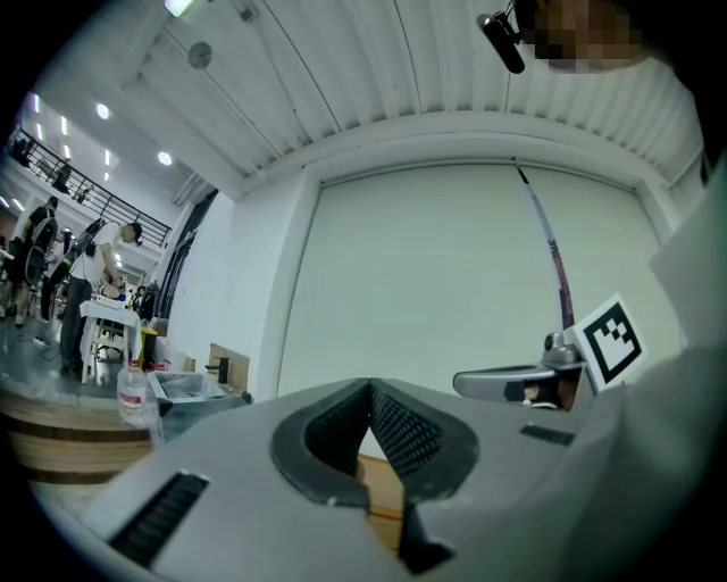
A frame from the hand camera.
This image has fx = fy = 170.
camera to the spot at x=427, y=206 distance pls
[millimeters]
Depth: 1064 mm.
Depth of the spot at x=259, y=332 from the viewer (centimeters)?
About 94.9 cm.
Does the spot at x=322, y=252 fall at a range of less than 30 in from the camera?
No.
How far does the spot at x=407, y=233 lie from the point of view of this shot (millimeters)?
Roughly 1046 mm.
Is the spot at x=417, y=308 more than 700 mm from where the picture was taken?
Yes.
